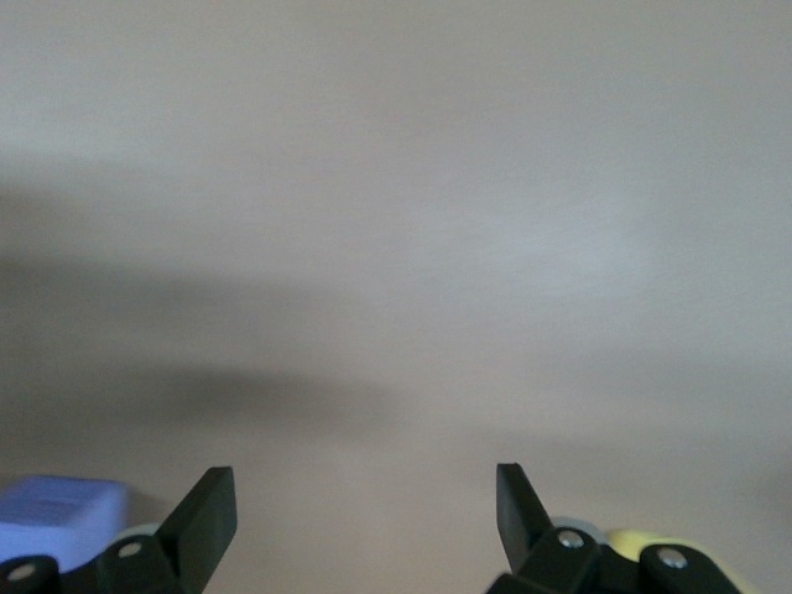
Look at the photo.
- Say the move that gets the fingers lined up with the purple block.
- Left: 181 mm / down: 79 mm.
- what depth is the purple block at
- 272 mm.
